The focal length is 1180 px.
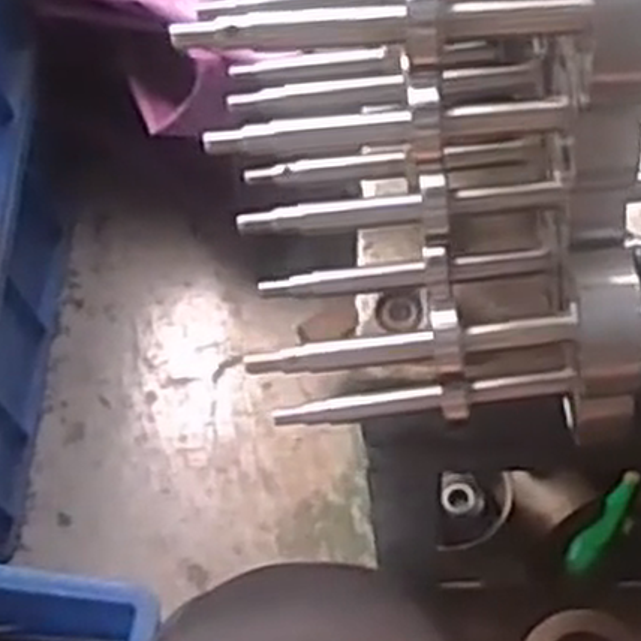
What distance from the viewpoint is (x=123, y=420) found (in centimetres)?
97.5

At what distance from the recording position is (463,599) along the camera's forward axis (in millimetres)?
859

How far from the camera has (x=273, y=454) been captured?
3.089 feet

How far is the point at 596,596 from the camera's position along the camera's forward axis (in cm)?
83.7

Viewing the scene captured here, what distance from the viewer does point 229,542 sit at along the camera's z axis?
0.924 m

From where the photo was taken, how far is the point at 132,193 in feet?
3.424

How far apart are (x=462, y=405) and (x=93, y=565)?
56.0cm

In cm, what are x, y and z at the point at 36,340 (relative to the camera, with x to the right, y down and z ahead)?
(-23.1, 1.7, 98.9)

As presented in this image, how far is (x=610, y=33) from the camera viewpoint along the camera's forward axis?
1.060ft

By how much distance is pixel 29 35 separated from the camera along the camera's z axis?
93.9 centimetres

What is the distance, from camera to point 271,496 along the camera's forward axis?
36.84 inches

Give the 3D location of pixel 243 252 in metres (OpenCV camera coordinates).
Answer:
(-0.065, -0.058, 1.028)

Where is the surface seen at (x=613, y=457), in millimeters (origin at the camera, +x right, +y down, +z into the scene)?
(221, 104, 874)
